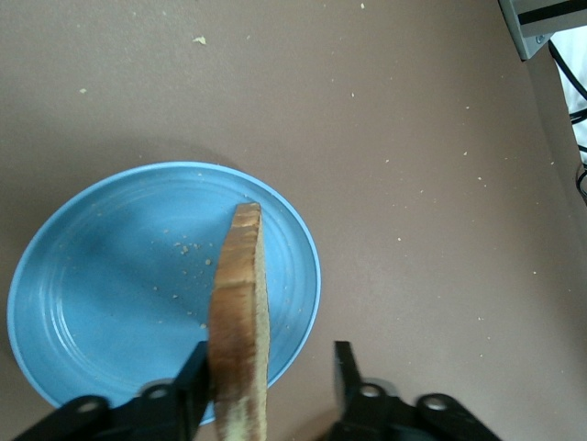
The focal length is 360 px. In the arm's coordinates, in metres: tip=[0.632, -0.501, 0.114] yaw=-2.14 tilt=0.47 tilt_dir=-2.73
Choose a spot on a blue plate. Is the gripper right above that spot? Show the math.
Blue plate: at (110, 294)
Where the gripper would land: (259, 332)
Gap right in the image ≈ -0.075 m
Gap up in the image ≈ -0.007 m (measured in the arm's xy plane; from this camera angle, the point appears above the landing spot)
Image right, in the arm's axes = (cos(yaw), sin(yaw)) = (cos(-2.14), sin(-2.14)) = (-0.539, -0.842)
Image up, in the arm's axes = (-sin(yaw), cos(yaw)) = (0.842, -0.539)
Move = gap right × image right + gap up × image up = -0.075 × (-0.539, -0.842) + (-0.007) × (0.842, -0.539) = (0.035, 0.067) m
New position = tip + move = (0.632, -0.501) + (0.035, 0.067) = (0.667, -0.434) m
Length of the move = √(0.035² + 0.067²) = 0.076 m
Lined up (within 0.02 m)? 0.076 ≥ 0.02, so no
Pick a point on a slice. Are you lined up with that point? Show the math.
Slice: at (238, 312)
Where the gripper would land: (259, 332)
Gap right in the image ≈ -0.017 m
Gap up in the image ≈ 0.037 m
Image right, in the arm's axes = (cos(yaw), sin(yaw)) = (cos(-2.14), sin(-2.14)) = (-0.539, -0.842)
Image up, in the arm's axes = (-sin(yaw), cos(yaw)) = (0.842, -0.539)
Move = gap right × image right + gap up × image up = -0.017 × (-0.539, -0.842) + 0.037 × (0.842, -0.539) = (0.040, -0.006) m
New position = tip + move = (0.632, -0.501) + (0.040, -0.006) = (0.672, -0.507) m
Length of the move = √(0.040² + (-0.006)²) = 0.040 m
Lined up (within 0.02 m)? 0.040 ≥ 0.02, so no
